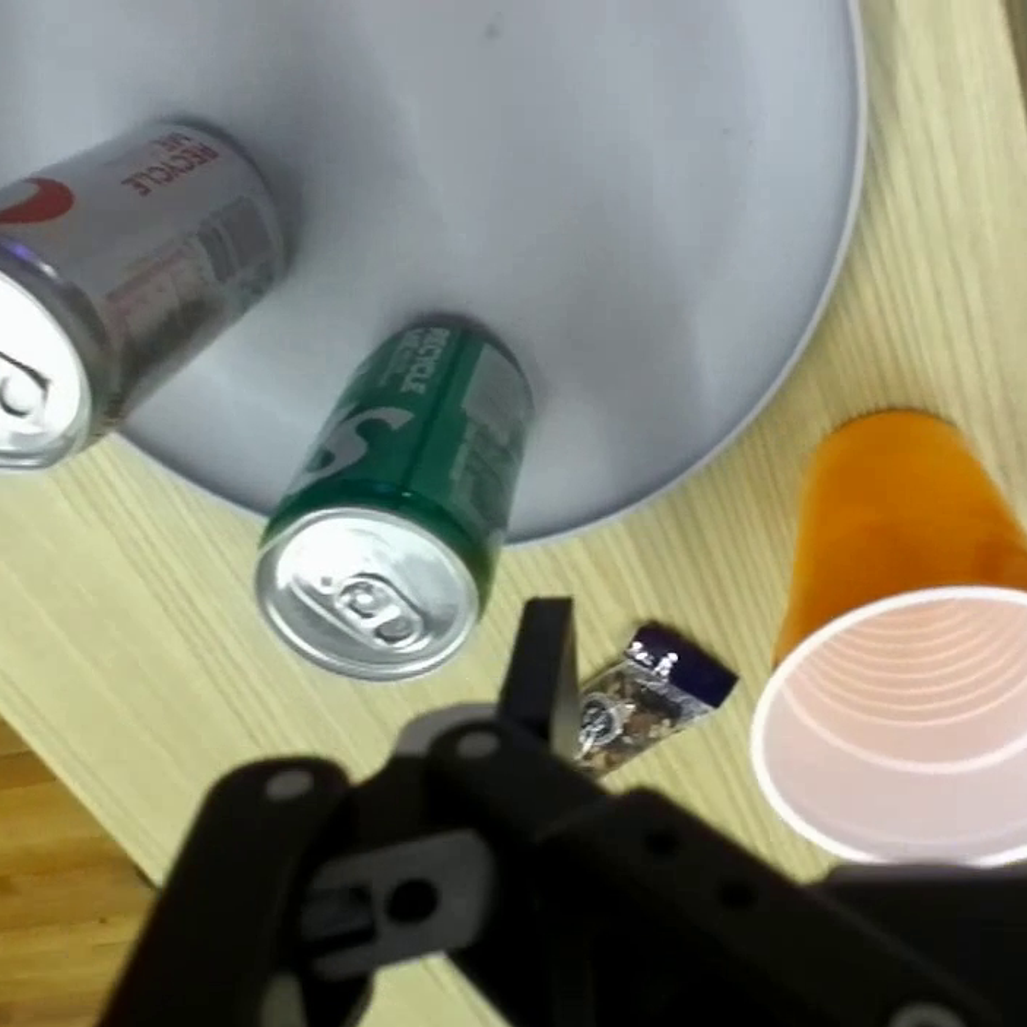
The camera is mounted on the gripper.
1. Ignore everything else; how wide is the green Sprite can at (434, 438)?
5.3 centimetres
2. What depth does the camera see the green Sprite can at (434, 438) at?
27.0 centimetres
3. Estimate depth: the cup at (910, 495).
28.9 centimetres
